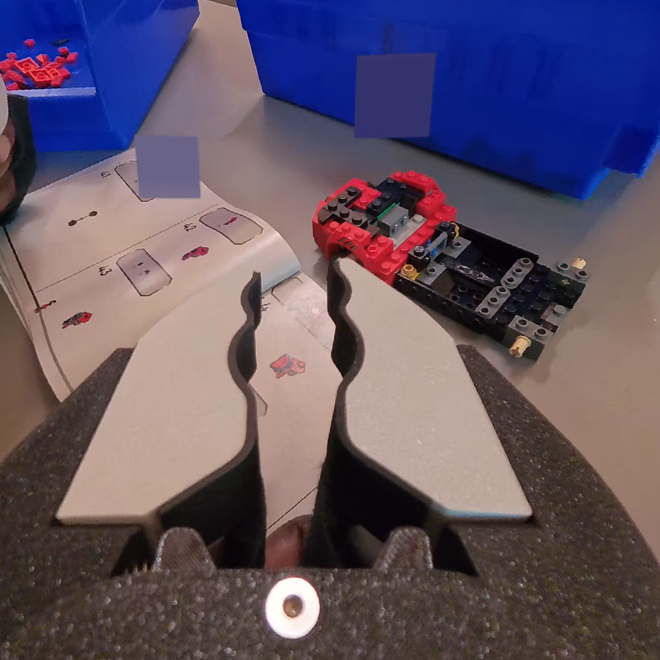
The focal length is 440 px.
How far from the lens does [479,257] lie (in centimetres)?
23.4

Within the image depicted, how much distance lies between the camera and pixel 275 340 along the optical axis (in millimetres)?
206

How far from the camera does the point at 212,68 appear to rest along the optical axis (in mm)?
402

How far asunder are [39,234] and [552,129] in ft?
0.983

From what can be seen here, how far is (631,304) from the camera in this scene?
0.713 feet

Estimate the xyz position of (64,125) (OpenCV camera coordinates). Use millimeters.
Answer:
(-188, -144, 290)

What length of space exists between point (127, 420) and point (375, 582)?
0.158 feet

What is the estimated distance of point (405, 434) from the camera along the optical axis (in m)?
0.077

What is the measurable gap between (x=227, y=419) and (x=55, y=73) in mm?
462

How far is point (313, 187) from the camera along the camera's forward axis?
0.922 ft

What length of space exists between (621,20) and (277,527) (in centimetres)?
23.9

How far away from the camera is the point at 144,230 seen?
25.7cm

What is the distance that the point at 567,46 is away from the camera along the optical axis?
19.9 cm

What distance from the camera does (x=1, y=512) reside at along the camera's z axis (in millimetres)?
62

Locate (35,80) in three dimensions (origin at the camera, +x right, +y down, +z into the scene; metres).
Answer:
(-0.269, -0.227, 0.370)

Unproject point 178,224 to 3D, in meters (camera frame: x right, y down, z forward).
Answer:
(-0.093, -0.064, 0.258)

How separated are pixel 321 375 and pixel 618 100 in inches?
7.21
